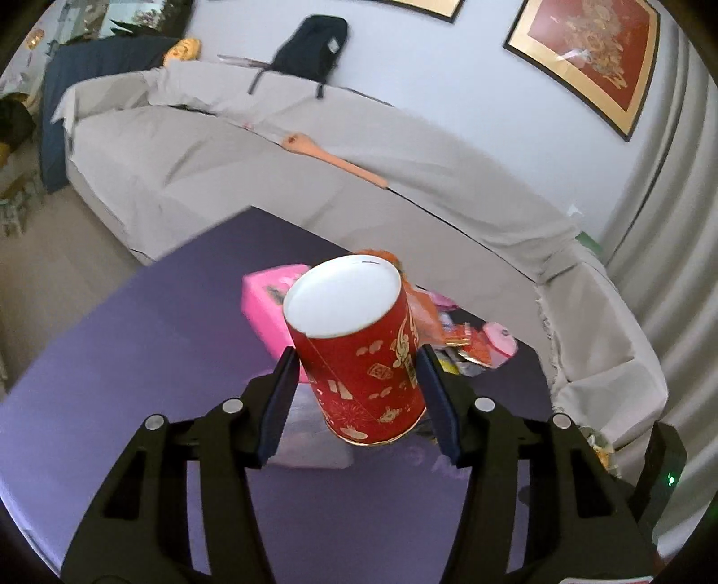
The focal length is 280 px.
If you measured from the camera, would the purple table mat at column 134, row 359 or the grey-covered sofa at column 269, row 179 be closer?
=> purple table mat
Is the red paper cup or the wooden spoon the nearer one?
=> red paper cup
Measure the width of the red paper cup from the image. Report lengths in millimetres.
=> 52
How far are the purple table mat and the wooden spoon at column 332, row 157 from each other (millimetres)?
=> 903
